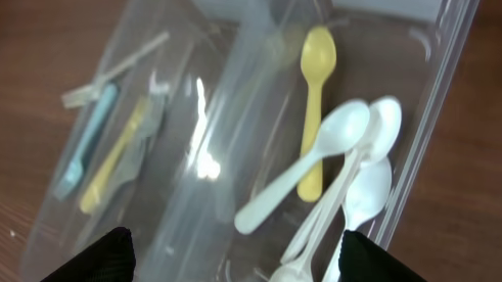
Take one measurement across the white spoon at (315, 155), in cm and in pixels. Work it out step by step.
Real size ≈ 16.1 cm
Endpoints: (240, 231), (366, 105)
Apparent size = √((366 - 240)² + (231 - 105)²) = 178 px
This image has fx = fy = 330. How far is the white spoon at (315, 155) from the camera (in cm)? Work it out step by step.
Depth = focal length · real size / apparent size = 330 · 16.1 / 178 = 29.8 cm
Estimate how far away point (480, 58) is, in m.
0.27
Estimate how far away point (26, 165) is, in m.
0.47
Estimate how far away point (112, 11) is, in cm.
46.3
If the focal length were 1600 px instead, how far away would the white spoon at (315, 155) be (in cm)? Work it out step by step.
Depth = focal length · real size / apparent size = 1600 · 16.1 / 178 = 144.7 cm
